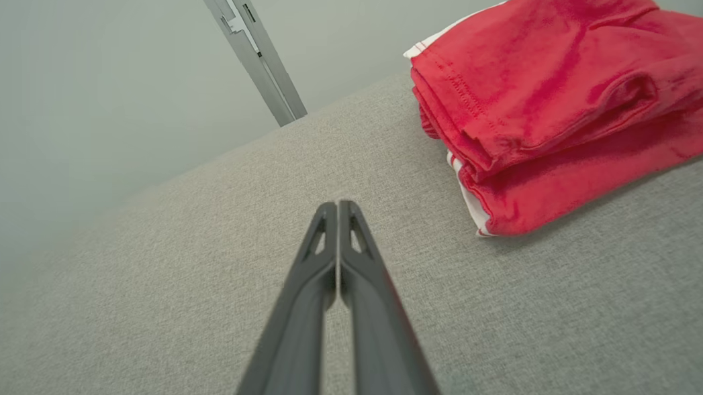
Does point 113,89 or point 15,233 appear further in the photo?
point 15,233

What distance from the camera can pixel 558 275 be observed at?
179 mm

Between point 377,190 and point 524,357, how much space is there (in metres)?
0.148

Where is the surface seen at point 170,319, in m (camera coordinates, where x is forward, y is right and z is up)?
(0.247, -0.138, -0.094)

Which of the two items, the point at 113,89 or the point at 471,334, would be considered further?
the point at 113,89

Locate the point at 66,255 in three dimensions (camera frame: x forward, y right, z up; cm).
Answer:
(41.6, -38.4, -7.9)

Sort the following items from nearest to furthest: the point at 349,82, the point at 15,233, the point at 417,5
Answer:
1. the point at 417,5
2. the point at 349,82
3. the point at 15,233

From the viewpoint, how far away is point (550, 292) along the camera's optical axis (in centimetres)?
17.6

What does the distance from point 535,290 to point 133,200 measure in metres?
0.515

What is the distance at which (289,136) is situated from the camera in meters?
0.423

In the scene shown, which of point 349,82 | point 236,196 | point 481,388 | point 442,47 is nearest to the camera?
point 481,388

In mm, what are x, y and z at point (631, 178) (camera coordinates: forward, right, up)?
(189, 153, 11)

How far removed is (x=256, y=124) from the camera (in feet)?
2.492

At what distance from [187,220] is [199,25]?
47.1 cm

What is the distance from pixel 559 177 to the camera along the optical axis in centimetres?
19.0

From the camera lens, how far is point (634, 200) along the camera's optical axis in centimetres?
19.1

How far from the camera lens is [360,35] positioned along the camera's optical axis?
0.682 m

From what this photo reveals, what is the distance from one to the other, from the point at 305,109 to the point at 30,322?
0.603 meters

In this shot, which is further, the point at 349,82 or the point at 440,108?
the point at 349,82

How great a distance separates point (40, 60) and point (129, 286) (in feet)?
2.076

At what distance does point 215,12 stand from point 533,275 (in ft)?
2.256

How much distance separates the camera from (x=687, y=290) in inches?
6.15

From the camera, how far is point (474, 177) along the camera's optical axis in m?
0.204
